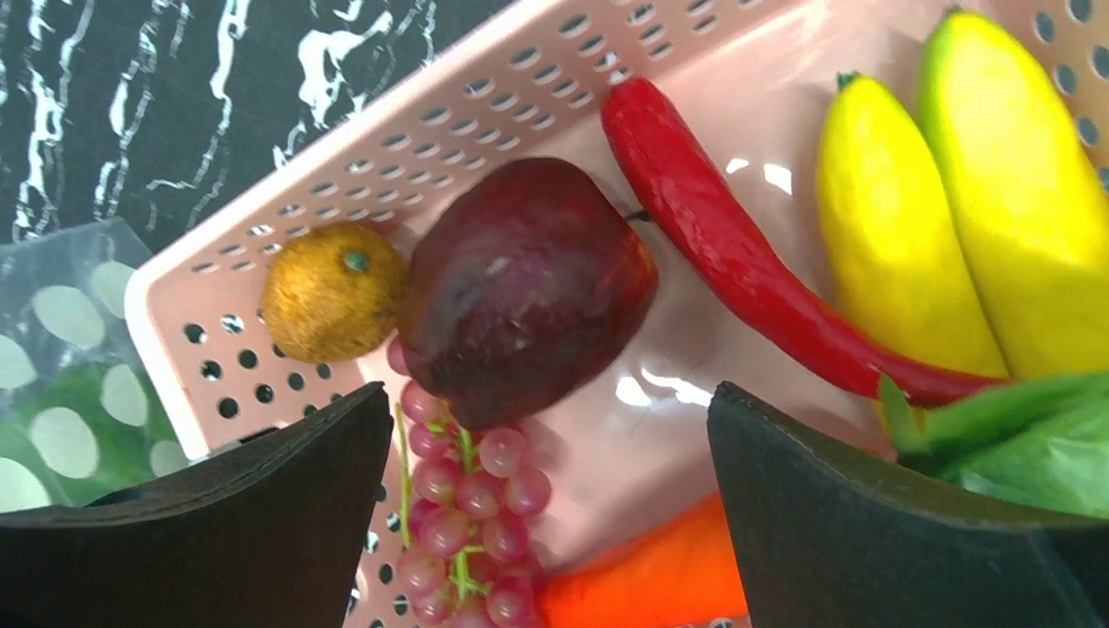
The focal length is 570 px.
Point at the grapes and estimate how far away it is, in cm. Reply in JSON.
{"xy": [451, 523], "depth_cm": 21.0}
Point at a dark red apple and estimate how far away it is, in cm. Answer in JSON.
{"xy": [523, 288], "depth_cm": 15.5}
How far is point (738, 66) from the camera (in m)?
0.190
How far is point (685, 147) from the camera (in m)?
0.163
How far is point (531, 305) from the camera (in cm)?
15.6
